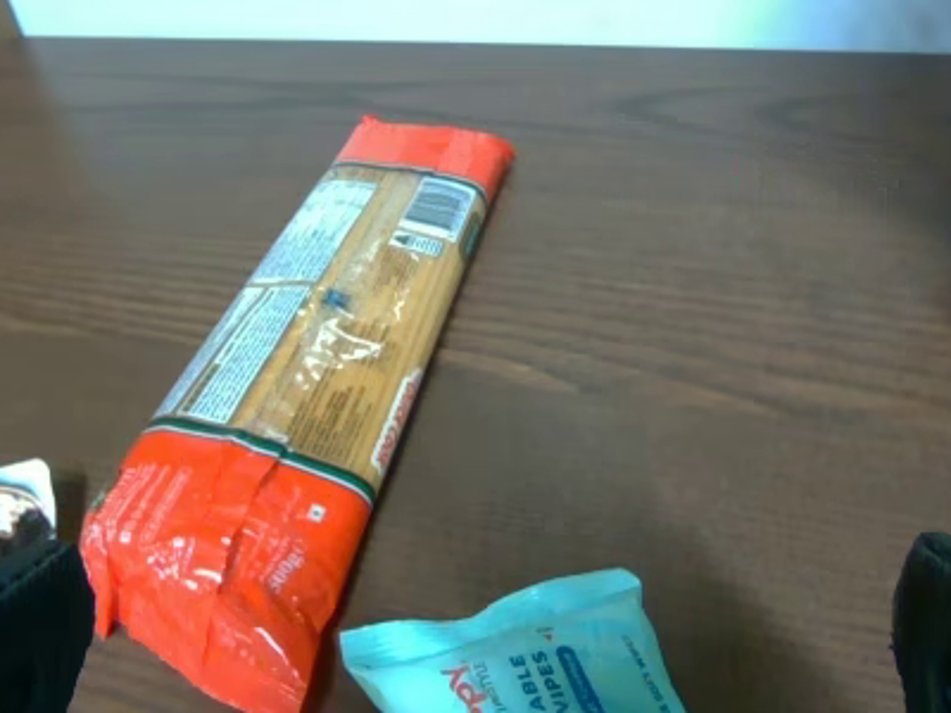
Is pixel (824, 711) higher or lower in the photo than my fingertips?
In the photo, pixel (824, 711) appears lower than the fingertips.

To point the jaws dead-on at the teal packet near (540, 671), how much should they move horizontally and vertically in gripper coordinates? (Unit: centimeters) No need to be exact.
The alignment correction needed for the teal packet near (540, 671) in the tool frame is 2 cm right and 8 cm down.

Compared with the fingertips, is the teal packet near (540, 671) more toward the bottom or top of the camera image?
The teal packet near (540, 671) is closer to the bottom edge than the fingertips.

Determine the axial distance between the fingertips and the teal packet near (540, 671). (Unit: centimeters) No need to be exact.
About 6 cm, forward only.

